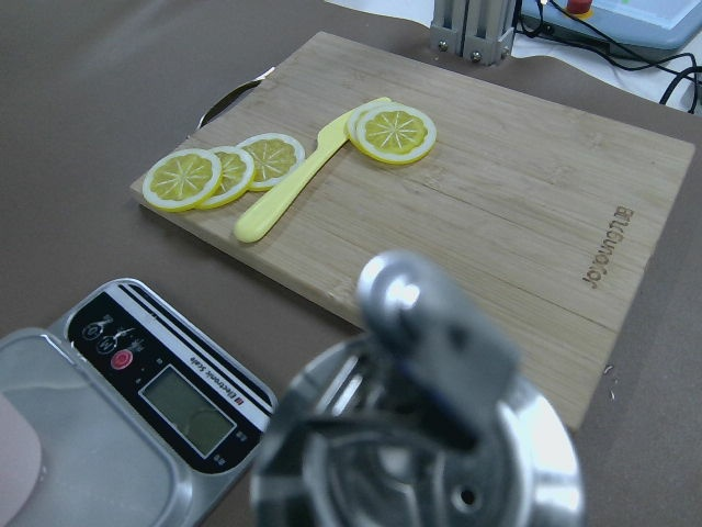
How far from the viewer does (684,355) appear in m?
0.28

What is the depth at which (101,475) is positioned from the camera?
0.23 meters

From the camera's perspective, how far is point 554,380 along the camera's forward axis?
0.850ft

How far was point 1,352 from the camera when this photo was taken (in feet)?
0.88

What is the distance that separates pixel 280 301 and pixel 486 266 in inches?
5.08

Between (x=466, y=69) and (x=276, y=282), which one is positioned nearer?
(x=276, y=282)

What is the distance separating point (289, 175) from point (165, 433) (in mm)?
186

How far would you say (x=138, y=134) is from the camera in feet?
1.42

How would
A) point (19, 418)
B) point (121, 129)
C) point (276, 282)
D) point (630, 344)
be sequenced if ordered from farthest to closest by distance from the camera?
point (121, 129)
point (276, 282)
point (630, 344)
point (19, 418)

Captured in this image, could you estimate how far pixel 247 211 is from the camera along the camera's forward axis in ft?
1.10

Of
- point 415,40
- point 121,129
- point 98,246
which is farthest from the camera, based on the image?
point 415,40

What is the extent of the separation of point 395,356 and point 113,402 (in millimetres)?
146

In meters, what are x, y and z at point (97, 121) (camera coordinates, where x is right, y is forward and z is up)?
(-0.225, 0.447, 0.124)

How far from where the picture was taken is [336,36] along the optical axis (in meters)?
0.47

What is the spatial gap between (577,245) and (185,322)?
0.24 m

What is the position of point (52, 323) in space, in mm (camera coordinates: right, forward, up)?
(-191, 322, -39)

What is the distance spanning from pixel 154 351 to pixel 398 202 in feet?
0.58

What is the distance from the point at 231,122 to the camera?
405 millimetres

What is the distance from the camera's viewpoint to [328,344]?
11.81 inches

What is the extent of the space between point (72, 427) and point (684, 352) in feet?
1.05

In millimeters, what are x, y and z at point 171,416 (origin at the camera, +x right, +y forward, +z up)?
(-92, 258, -79)

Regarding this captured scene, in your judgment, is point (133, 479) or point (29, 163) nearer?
point (133, 479)

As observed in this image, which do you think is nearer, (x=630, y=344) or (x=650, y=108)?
(x=630, y=344)
